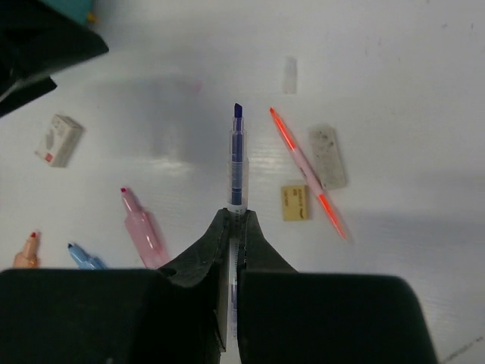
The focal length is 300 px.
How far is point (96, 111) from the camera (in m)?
0.337
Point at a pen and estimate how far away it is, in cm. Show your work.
Pixel: (314, 183)
Edge pixels: (271, 108), (345, 239)
Apparent size = sqrt((345 - 271)^2 + (239 - 108)^2) = 150 px
True size ≈ 13.9 cm
Distance = focal length * true size / apparent size = 300 * 13.9 / 150 = 27.8 cm
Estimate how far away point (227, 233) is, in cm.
11.1
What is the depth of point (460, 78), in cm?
24.4
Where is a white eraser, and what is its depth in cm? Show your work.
Pixel: (61, 136)
Edge pixels: (47, 163), (70, 118)
Apparent size = sqrt((70 - 47)^2 + (163 - 118)^2) = 51 px
True size ≈ 5.8 cm
Distance = focal length * true size / apparent size = 300 * 5.8 / 51 = 34.1 cm
